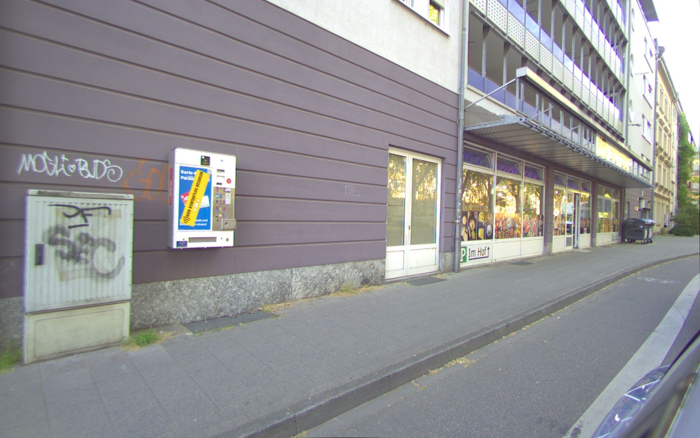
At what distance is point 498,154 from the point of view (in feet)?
32.6

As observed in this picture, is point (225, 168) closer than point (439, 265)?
Yes

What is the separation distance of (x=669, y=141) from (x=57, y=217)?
4801cm

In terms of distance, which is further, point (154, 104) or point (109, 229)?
point (154, 104)

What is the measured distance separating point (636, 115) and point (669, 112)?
1777cm

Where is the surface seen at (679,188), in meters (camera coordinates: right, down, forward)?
(39.02, -2.97, 42.22)

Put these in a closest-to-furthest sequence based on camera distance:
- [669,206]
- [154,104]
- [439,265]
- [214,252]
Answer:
[154,104]
[214,252]
[439,265]
[669,206]

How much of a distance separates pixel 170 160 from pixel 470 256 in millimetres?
7157

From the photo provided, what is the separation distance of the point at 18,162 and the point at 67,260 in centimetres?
93

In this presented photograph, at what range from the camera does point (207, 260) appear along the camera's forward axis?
4.27 metres

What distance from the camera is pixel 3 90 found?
3056 millimetres

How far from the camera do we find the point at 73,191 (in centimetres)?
313

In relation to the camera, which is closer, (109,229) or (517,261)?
(109,229)

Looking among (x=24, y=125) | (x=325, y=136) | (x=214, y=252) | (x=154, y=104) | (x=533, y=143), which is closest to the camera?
(x=24, y=125)

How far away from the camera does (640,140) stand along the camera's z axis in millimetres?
23951

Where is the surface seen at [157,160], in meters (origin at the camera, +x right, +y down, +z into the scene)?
(-2.02, -0.56, 3.90)

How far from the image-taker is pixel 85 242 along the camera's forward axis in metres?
3.22

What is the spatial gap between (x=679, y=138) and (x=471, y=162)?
47288mm

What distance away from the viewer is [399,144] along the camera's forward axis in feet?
22.3

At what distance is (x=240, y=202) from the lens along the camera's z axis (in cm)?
456

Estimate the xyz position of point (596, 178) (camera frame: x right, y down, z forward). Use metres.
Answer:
(11.57, -1.62, 16.70)

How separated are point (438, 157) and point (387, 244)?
251 centimetres

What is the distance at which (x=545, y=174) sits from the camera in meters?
12.6
